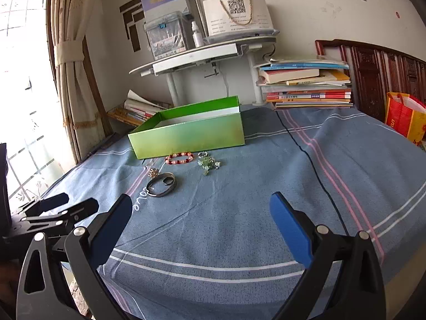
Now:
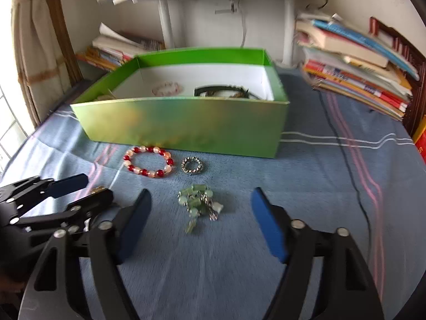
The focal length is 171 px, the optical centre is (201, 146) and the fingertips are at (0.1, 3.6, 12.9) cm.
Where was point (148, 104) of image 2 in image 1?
[174, 128]
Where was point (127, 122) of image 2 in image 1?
[164, 140]
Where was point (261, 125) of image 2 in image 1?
[232, 127]
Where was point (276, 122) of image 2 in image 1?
[239, 124]
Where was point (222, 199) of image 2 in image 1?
[219, 161]
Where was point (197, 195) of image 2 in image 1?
[207, 160]
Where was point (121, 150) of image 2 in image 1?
[161, 158]
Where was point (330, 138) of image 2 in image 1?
[282, 130]
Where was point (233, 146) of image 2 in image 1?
[222, 142]
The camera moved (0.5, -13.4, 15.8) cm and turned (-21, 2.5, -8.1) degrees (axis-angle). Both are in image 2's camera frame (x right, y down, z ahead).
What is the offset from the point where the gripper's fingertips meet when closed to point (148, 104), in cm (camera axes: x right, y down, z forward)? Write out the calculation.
In image 1: (174, 128)
Lens distortion: small
Corrected for the turn = (174, 128) rotated by (21, -2.5, 8.1) degrees = (171, 54)
Disparity in y = 54 - 104 = -50 px
Pixels from centre = 54 - 146 = -92 px
Depth = (focal length · move down - pixels from centre · move ahead) / disparity = (171 · (-13.4) - (-92) · 15.8) / (-50) = (-2291.4 - (-1453.6)) / (-50) = -837.8 / (-50) = 16.8 cm
Right of the camera ≈ -5.5 cm
Down from the camera ≈ -4.4 cm
From the fingertips = (right, down, depth) - fingertips = (-5.5, -4.4, 16.8) - (0.1, 3.6, 12.9) = (-5.6, -8.0, 3.9) cm
Would closing now pinch that exact spot? no
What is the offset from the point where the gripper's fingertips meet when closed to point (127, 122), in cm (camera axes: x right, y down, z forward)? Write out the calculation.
In image 1: (164, 140)
Lens distortion: small
Corrected for the turn = (164, 140) rotated by (21, -2.5, 8.1) degrees = (158, 67)
Disparity in y = 67 - 122 = -55 px
Pixels from centre = 67 - 146 = -79 px
Depth = (focal length · move down - pixels from centre · move ahead) / disparity = (171 · (-13.4) - (-79) · 15.8) / (-55) = (-2291.4 - (-1248.2)) / (-55) = -1043.2 / (-55) = 19.0 cm
Right of the camera ≈ -8.8 cm
Down from the camera ≈ -2.9 cm
From the fingertips = (right, down, depth) - fingertips = (-8.8, -2.9, 19.0) - (0.1, 3.6, 12.9) = (-8.9, -6.5, 6.1) cm
Would closing now pinch that exact spot? no
